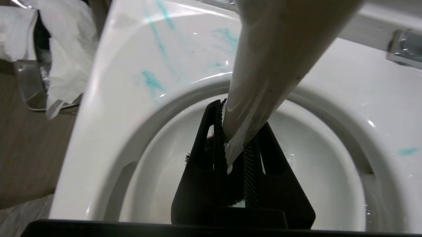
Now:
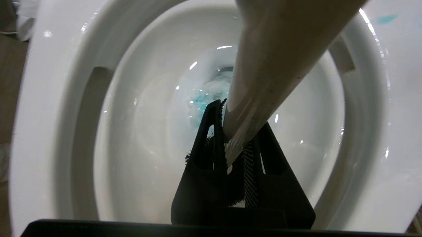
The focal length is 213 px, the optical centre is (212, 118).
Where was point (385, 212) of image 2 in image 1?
out of view
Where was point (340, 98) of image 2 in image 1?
[359, 190]
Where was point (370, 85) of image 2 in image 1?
[392, 194]
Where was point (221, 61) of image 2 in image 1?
hidden
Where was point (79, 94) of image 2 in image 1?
[108, 195]
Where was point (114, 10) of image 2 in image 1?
[145, 121]
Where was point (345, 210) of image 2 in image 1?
out of view
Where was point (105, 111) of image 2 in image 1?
[128, 199]
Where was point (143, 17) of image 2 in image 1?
[169, 116]
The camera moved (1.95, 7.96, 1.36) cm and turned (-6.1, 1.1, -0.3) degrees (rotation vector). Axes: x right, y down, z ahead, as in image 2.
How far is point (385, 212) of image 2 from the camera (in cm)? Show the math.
In image 1: out of view, so can't triangulate
Estimated depth ≈ 18.4 cm
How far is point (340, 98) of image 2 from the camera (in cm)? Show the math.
In image 1: (359, 190)
Lens distortion: small
With the camera's turn undone = (359, 190) rotated by (6.1, -1.1, 0.3) degrees = (349, 166)
Shift in y = 166 − 98 = 68 px
Pixels from centre = 166 − 118 = 48 px
Depth = (focal length × move down − pixels from centre × move ahead) ÷ shift = (213 × 7.96 − 48 × 1.36) ÷ 68 = (1695.48 − 65.28) ÷ 68 = 1630.2 ÷ 68 = 24.0 cm
